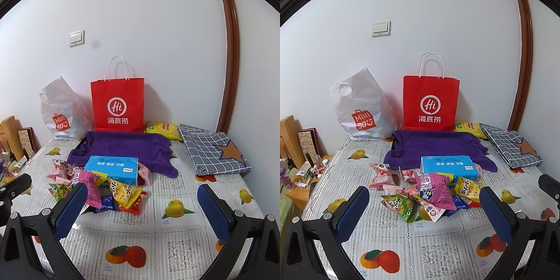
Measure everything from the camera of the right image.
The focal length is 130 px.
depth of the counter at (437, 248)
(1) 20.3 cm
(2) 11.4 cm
(1) 20.3 cm
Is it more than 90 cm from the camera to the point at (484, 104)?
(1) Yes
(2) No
(2) No
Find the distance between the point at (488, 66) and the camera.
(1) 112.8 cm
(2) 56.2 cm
(2) 56.2 cm
